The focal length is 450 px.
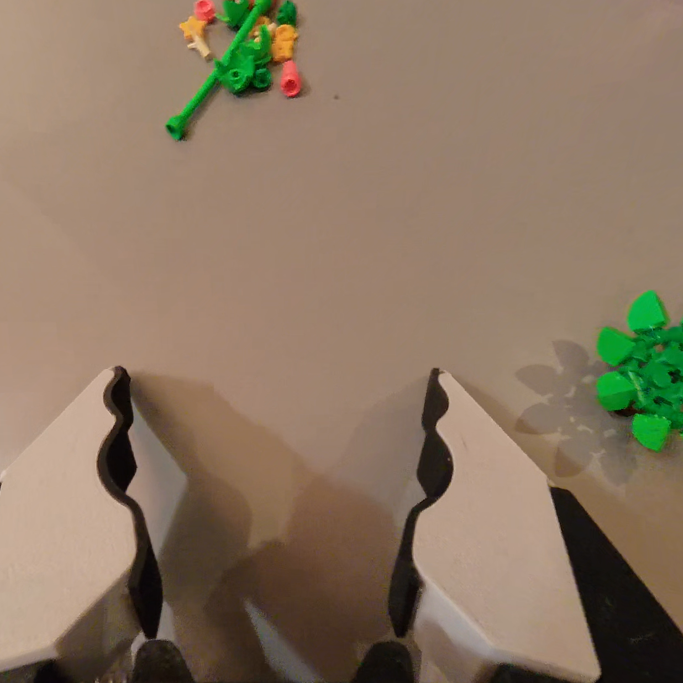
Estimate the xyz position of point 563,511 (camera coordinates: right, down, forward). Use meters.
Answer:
(0.040, 0.033, 0.085)

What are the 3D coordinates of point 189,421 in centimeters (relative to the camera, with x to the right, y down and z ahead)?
(-5.1, 2.7, 13.9)

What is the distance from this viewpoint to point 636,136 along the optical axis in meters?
0.20

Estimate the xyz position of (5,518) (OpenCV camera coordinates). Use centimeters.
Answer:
(-6.1, 3.2, 6.8)

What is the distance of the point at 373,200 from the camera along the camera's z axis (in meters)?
0.18

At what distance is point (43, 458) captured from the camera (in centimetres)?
8.3

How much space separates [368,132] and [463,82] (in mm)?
44

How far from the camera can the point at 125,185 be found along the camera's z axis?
0.17 metres

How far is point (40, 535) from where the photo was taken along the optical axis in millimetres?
65

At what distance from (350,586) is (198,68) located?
20.0 centimetres

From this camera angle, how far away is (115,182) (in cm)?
16.8

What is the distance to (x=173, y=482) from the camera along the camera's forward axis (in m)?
0.13

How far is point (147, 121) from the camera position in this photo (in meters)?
0.18

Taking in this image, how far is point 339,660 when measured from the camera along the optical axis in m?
0.12

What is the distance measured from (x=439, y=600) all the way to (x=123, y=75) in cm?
21.2

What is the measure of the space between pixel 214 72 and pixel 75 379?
0.417 feet
